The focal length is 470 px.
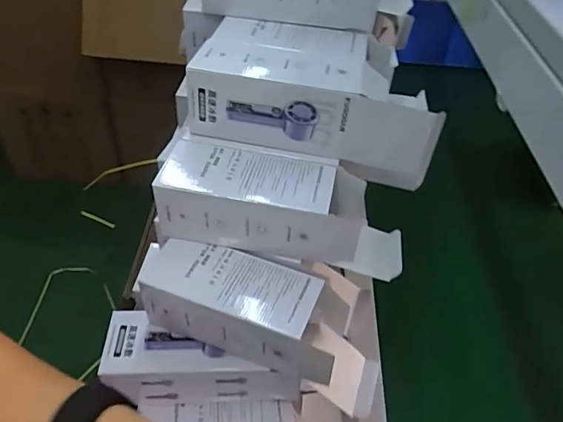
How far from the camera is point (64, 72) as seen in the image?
61.99 inches

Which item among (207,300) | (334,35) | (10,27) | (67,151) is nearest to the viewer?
(207,300)

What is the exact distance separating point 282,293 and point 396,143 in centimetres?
17.2

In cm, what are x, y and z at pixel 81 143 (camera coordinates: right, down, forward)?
(-74.2, -24.8, 175.3)

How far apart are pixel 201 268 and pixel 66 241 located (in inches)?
67.57

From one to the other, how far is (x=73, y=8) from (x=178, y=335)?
4.252 ft

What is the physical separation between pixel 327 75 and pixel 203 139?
0.140 meters

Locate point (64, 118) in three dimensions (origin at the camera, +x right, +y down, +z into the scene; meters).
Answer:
(-0.779, -0.333, 1.696)

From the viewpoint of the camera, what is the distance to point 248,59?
453 millimetres

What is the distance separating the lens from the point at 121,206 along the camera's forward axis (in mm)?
1760

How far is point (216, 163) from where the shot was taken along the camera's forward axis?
1.491ft

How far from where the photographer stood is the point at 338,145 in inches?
17.72

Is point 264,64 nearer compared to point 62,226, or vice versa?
point 264,64

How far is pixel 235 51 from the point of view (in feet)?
1.550

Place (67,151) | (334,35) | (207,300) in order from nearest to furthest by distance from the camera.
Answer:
(207,300), (334,35), (67,151)

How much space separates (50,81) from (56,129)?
0.659 feet

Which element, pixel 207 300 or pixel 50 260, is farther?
pixel 50 260

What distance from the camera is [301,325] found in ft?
1.337

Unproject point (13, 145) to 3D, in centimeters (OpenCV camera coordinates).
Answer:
(-113.8, -27.9, 201.2)

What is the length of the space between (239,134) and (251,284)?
149mm

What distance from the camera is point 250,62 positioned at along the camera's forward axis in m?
0.453

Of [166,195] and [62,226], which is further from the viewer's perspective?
[62,226]

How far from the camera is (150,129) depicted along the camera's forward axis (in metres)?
1.617
